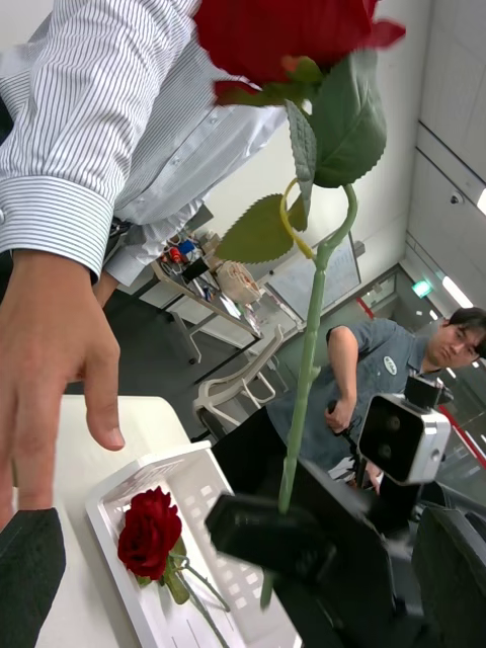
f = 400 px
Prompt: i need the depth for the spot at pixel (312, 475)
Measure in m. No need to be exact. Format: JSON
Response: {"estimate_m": 0.2}

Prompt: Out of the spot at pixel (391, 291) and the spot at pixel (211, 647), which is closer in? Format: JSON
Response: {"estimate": "spot at pixel (211, 647)"}

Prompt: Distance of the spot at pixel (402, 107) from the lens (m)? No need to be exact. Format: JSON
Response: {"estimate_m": 3.1}

